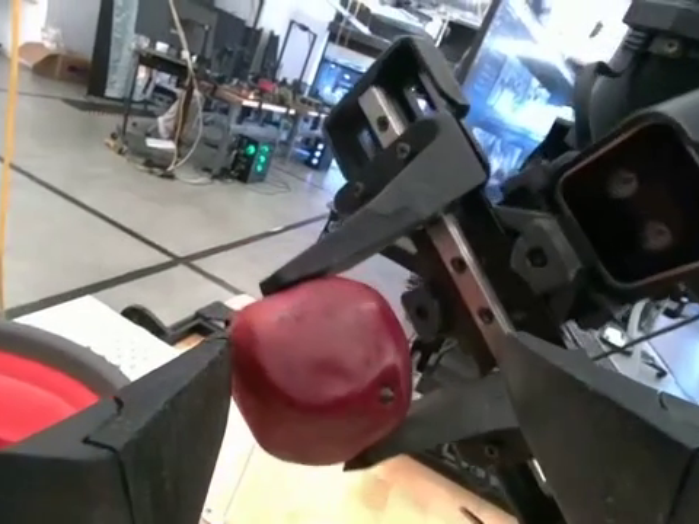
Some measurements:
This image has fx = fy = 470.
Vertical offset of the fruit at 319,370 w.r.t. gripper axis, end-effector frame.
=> 1 mm down
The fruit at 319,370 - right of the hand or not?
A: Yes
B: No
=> B
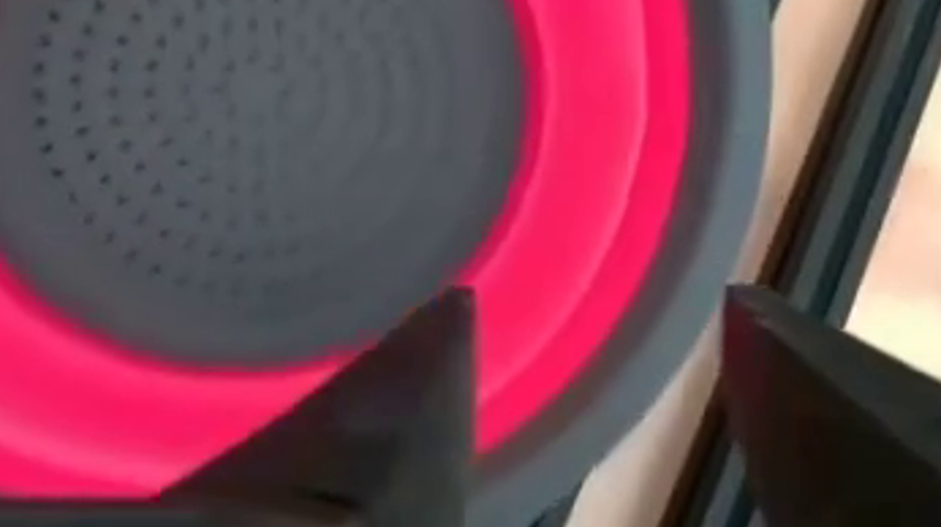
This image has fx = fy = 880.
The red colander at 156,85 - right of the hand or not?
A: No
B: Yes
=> A
